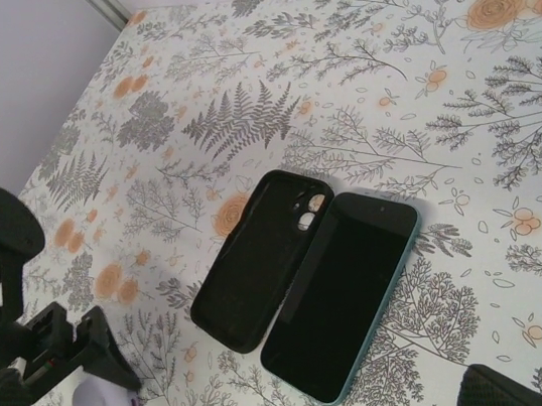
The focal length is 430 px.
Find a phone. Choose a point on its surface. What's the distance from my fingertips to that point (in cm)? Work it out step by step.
Where the fingertips would meet: pixel (247, 395), depth ≈ 9.5 cm
Phone: pixel (332, 307), depth ≈ 30.2 cm
Forward = object depth − fingertip depth = 30.2 − 9.5 = 20.7 cm
Right of the fingertips ≈ 6.4 cm
Down from the fingertips ≈ 1.2 cm
Distance = √(forward² + right² + down²) = √(20.7² + 6.4² + 1.2²) = 21.7 cm
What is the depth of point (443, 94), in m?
0.33
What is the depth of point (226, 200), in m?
0.42
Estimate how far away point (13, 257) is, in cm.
27.2
